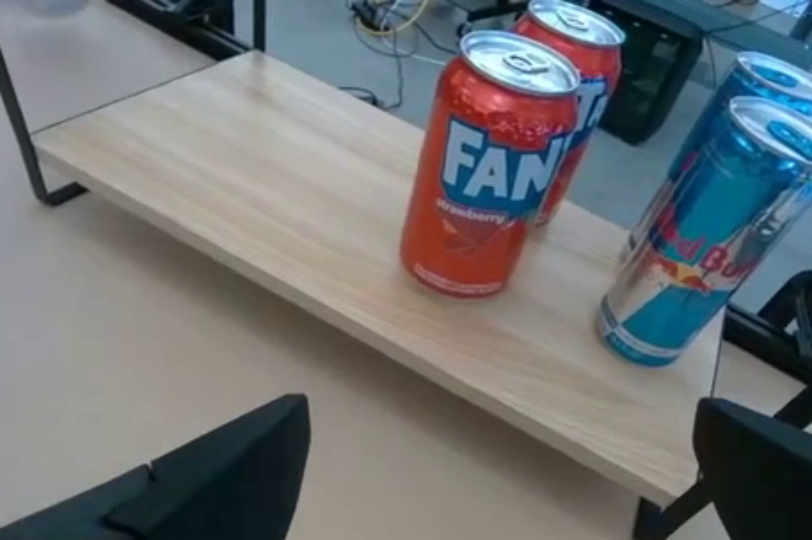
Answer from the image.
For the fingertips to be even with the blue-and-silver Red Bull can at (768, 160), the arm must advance 14.3 cm.
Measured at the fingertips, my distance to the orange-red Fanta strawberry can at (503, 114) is 15.8 cm.
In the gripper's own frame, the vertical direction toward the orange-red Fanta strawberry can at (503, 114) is up.
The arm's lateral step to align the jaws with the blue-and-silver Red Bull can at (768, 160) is 11.5 cm right.
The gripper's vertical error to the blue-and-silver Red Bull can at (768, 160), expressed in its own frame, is 3.5 cm up.
